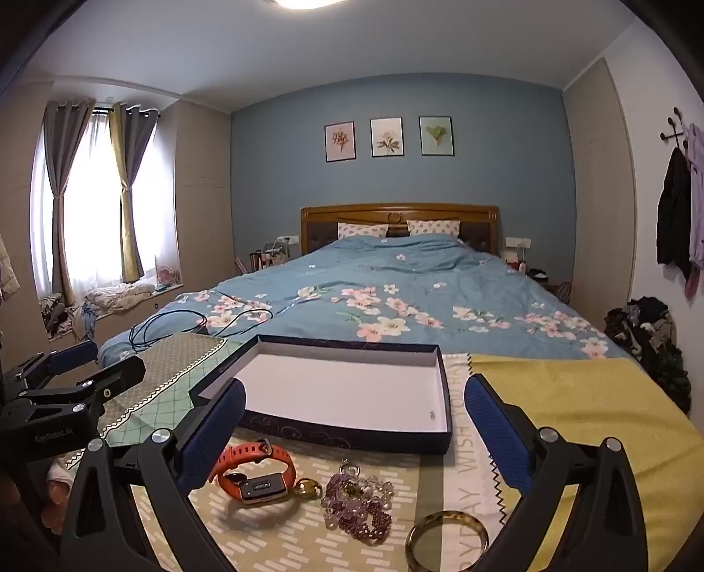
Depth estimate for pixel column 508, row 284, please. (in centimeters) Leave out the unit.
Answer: 113.9
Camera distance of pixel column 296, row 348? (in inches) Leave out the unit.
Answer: 16.7
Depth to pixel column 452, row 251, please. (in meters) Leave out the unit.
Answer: 1.779
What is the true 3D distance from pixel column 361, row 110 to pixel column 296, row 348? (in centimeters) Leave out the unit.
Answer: 251.9
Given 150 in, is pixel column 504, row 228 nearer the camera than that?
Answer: yes
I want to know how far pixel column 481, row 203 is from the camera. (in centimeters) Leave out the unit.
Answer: 205.5
